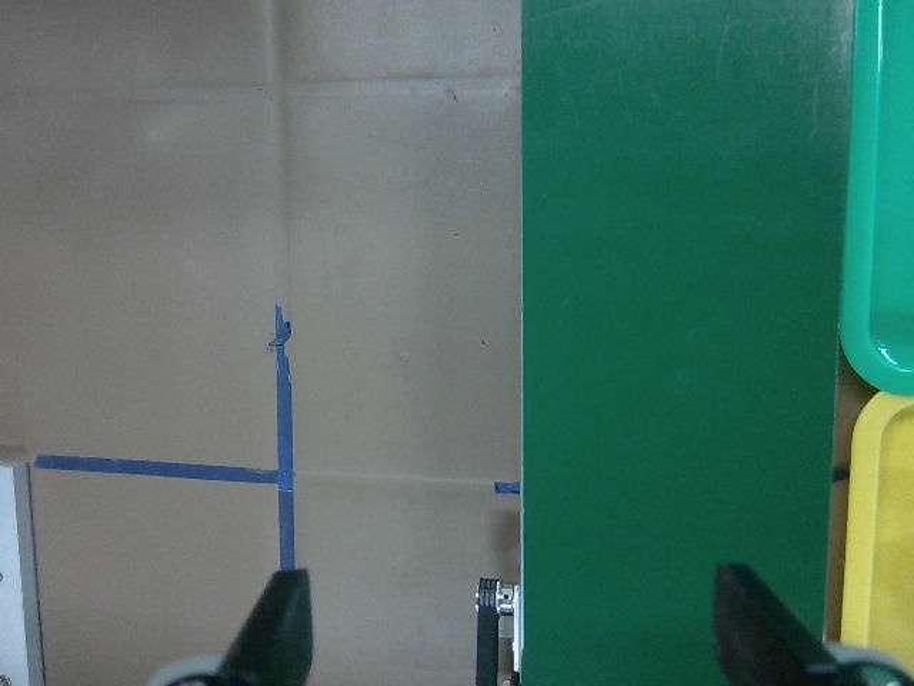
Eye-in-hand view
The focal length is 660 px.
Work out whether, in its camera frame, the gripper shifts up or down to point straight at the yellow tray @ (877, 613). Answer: down
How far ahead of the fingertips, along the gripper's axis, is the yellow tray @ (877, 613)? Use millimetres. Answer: 213
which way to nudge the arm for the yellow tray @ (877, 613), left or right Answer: right
